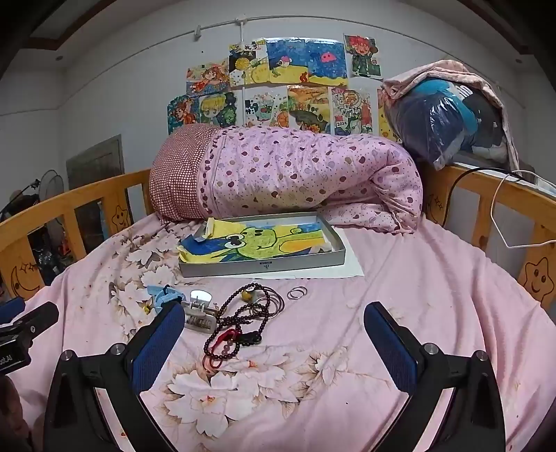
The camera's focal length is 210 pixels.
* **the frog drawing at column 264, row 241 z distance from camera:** 21.8in
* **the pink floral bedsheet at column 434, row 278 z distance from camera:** 12.5in
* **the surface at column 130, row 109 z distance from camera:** 44.0in
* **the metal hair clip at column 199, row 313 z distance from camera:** 11.0in
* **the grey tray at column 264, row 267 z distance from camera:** 16.5in
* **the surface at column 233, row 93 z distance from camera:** 43.1in
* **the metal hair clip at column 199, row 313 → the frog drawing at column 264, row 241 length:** 11.9in
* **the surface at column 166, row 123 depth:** 46.3in
